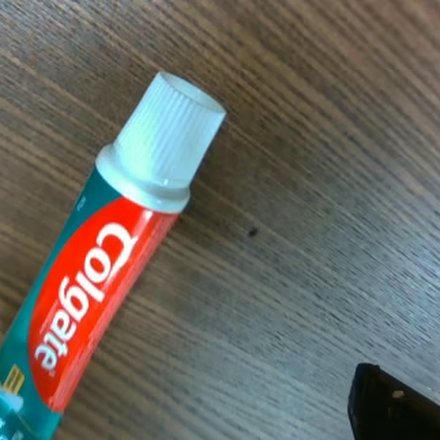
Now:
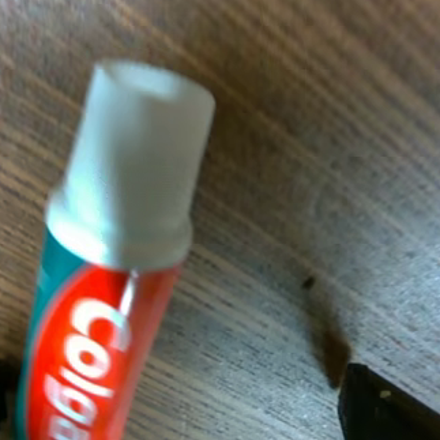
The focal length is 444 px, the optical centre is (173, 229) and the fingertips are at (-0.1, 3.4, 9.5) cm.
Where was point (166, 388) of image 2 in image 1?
[149, 321]
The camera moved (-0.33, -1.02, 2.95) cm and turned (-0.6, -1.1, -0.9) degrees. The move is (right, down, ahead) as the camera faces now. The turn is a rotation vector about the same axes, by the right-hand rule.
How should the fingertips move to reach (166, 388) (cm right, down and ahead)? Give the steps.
Match in image 1: (149, 321)
Lens distortion: small
With the camera's turn undone = (149, 321) rotated by (0.6, 1.1, 0.9) degrees = (156, 316)
Disparity in y = 316 - 388 = -72 px
Pixels from centre = 316 - 229 = 87 px
Depth = (focal length * move down - pixels from centre * move ahead) / disparity = (444 * (-1.02) - 87 * 2.95) / (-72) = (-452.88 - 256.65) / (-72) = -709.53 / (-72) = 9.9 cm
Right of the camera = (x - centre x) * depth / focal length = (166 - 173) * 9.9 / 444 = -0.2 cm
Down from the camera = (y - centre y) * depth / focal length = (388 - 229) * 9.9 / 444 = 3.5 cm
Offset = (right, down, depth) - fingertips = (-0.2, 3.5, 9.9) - (-0.1, 3.4, 9.5) = (-0.1, 0.1, 0.4) cm
If I closed now, would that point be between the fingertips? yes
